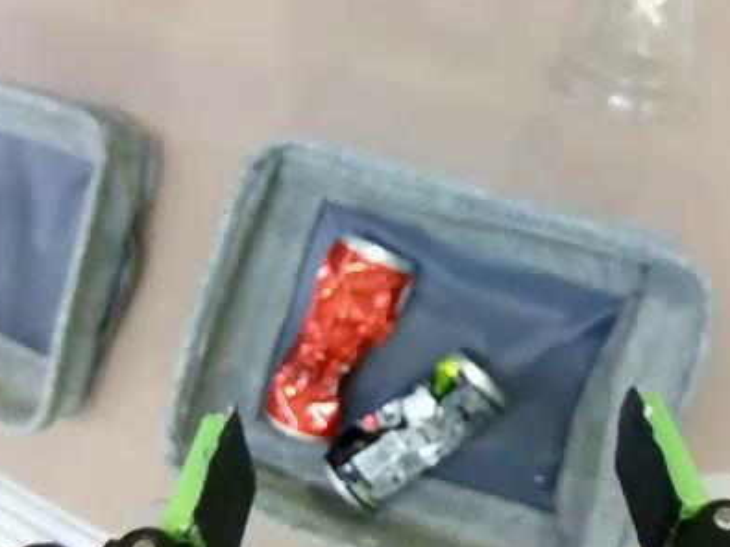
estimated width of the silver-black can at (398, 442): 47 millimeters
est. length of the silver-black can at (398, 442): 116 millimeters
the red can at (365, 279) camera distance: 403 millimeters
